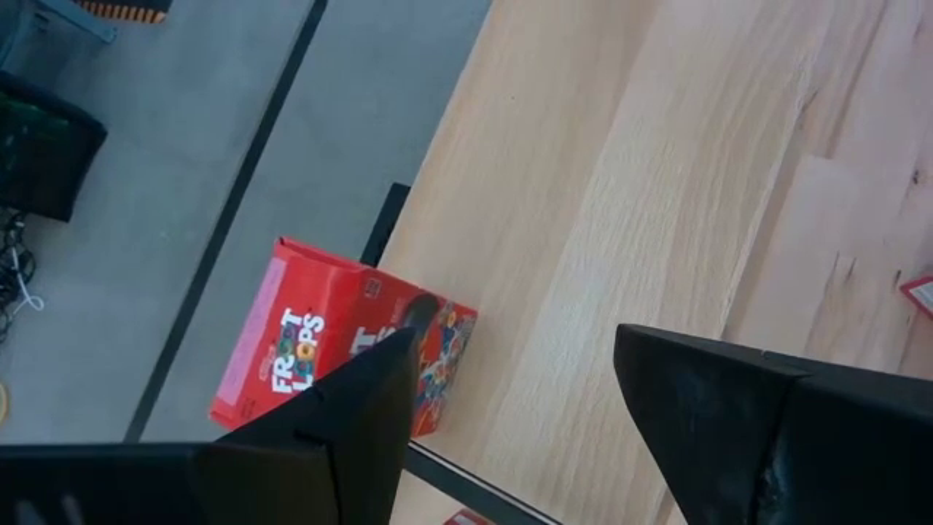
Query: How far to the side of the end effector does the red cardboard cereal box at 343,343 lie in mm? Return JSON. Use signs: + is right.
Result: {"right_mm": -55}
